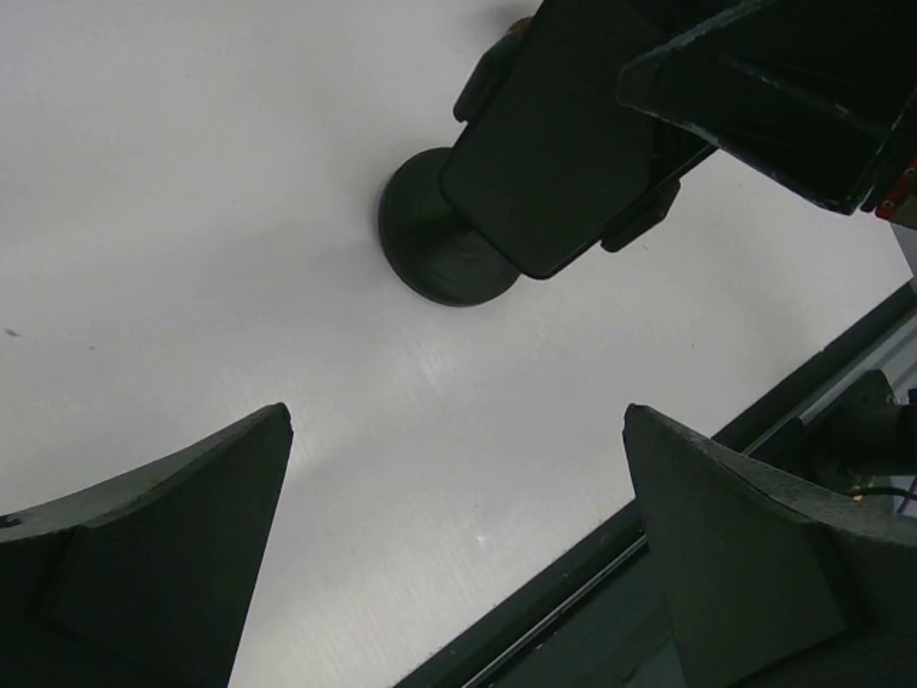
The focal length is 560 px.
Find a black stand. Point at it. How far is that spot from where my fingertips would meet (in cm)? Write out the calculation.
Where the fingertips would meet: pixel (455, 417), depth ~ 14.9 cm
Black stand: pixel (437, 254), depth ~ 36.8 cm
Ahead = object depth - fingertip depth = 36.8 - 14.9 = 21.9 cm
Right of the fingertips ~ -1.4 cm
Down from the fingertips ~ -8.2 cm
Total distance = sqrt(ahead**2 + right**2 + down**2) = sqrt(21.9**2 + (-1.4)**2 + (-8.2)**2) = 23.4 cm
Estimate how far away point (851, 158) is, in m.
0.150
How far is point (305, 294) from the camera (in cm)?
34.9
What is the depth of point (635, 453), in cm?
13.9
